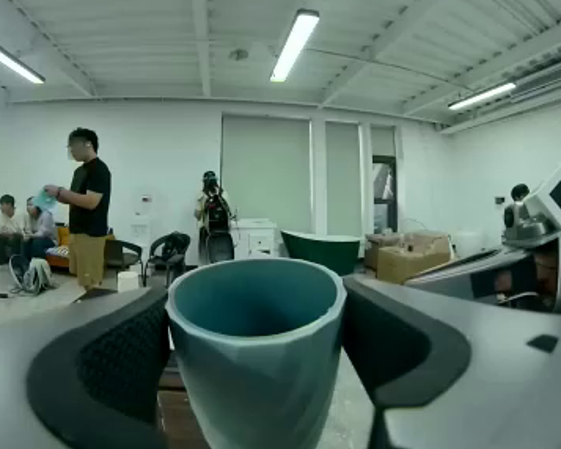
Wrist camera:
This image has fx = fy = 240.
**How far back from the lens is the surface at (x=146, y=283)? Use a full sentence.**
In this image, the depth of the surface at (x=146, y=283) is roughly 105.6 in.

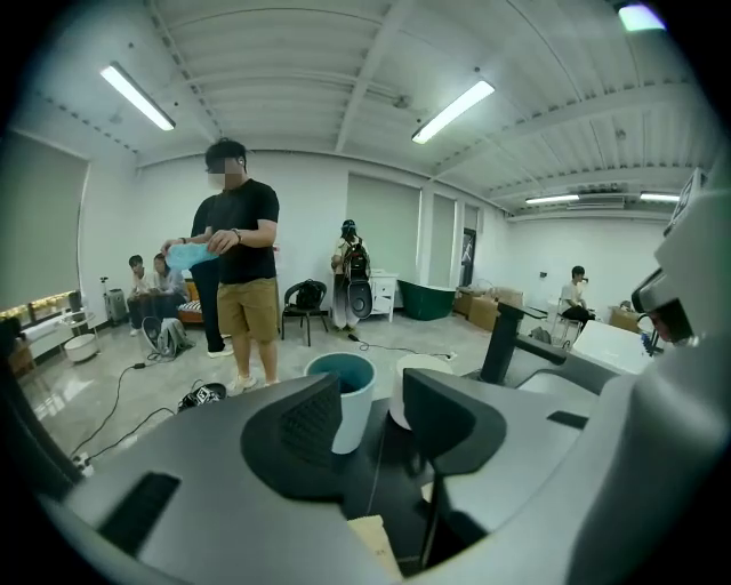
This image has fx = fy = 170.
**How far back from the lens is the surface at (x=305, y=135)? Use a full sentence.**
In this image, the depth of the surface at (x=305, y=135) is roughly 78.2 in.

